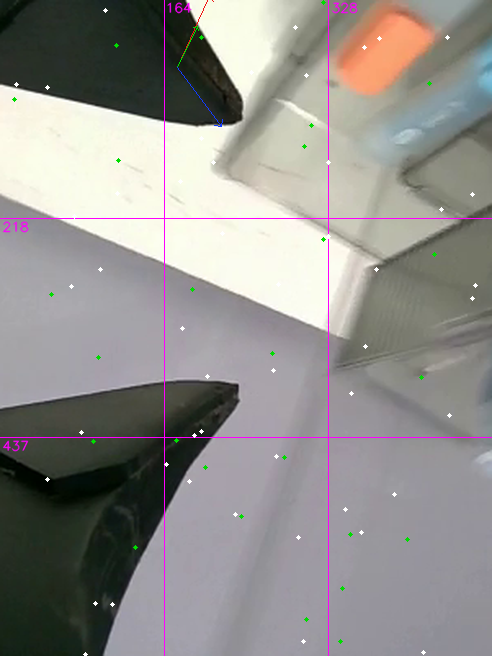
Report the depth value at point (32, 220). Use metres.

around 0.707 meters

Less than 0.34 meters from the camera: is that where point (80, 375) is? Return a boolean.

false

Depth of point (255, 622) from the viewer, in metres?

around 0.678 meters

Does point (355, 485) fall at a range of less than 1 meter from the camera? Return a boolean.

true

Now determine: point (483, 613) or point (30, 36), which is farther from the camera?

point (483, 613)

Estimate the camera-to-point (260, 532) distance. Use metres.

around 0.703 meters

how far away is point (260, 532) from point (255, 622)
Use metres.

around 0.086 meters

